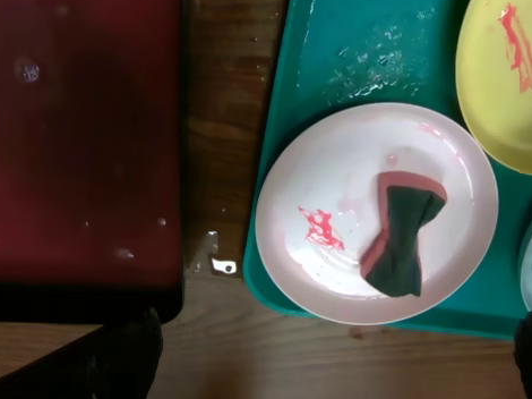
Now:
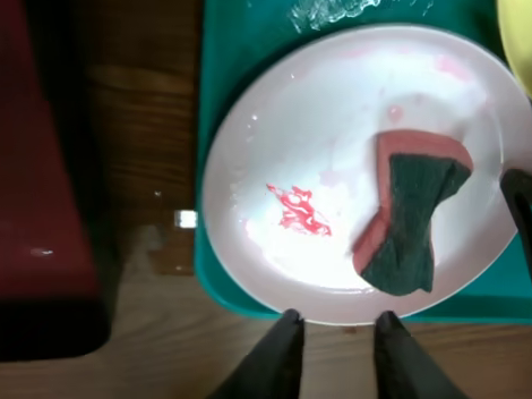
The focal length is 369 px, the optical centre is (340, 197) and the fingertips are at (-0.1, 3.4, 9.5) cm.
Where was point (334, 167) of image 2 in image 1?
[348, 196]
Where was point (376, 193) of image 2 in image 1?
[378, 218]
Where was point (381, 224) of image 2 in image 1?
[382, 242]
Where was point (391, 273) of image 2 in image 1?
[388, 278]
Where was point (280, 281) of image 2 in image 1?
[305, 285]
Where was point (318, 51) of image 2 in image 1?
[342, 117]
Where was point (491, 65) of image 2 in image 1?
[458, 130]
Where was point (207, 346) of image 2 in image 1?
[240, 341]
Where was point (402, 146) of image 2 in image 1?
[396, 182]
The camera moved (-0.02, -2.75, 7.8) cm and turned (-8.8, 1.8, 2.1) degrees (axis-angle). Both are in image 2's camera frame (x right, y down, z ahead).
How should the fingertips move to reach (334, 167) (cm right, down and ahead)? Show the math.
In image 1: (348, 196)
Lens distortion: small
Corrected for the turn = (348, 196) rotated by (8.8, -1.8, -2.1) degrees = (335, 139)
Shift in y = 139 - 167 = -28 px
Pixels from centre = 139 - 197 = -58 px
Depth = (focal length × move down - pixels from centre × move ahead) / shift = (369 × (-2.75) - (-58) × 7.8) / (-28) = (-1014.75 - (-452.4)) / (-28) = -562.35 / (-28) = 20.1 cm
Right of the camera = (x - centre x) × depth / focal length = (334 - 340) × 20.1 / 369 = -0.3 cm
Down from the camera = (y - centre y) × depth / focal length = (167 - 197) × 20.1 / 369 = -1.6 cm
Offset = (right, down, depth) - fingertips = (-0.3, -1.6, 20.1) - (-0.1, 3.4, 9.5) = (-0.2, -5.0, 10.6) cm
Is that point where the fingertips would close? no
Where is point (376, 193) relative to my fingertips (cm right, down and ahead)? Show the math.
In image 1: (378, 218)
Lens distortion: small
Corrected for the turn = (378, 218) rotated by (8.8, -1.8, -2.1) degrees = (366, 160)
Shift in y = 160 - 193 = -33 px
Pixels from centre = 160 - 197 = -37 px
Depth = (focal length × move down - pixels from centre × move ahead) / shift = (369 × (-2.75) - (-37) × 7.8) / (-33) = (-1014.75 - (-288.6)) / (-33) = -726.15 / (-33) = 22.0 cm
Right of the camera = (x - centre x) × depth / focal length = (376 - 340) × 22.0 / 369 = 2.1 cm
Down from the camera = (y - centre y) × depth / focal length = (193 - 197) × 22.0 / 369 = -0.2 cm
Offset = (right, down, depth) - fingertips = (2.1, -0.2, 22.0) - (-0.1, 3.4, 9.5) = (2.2, -3.6, 12.5) cm
Is that point where the fingertips would close? no
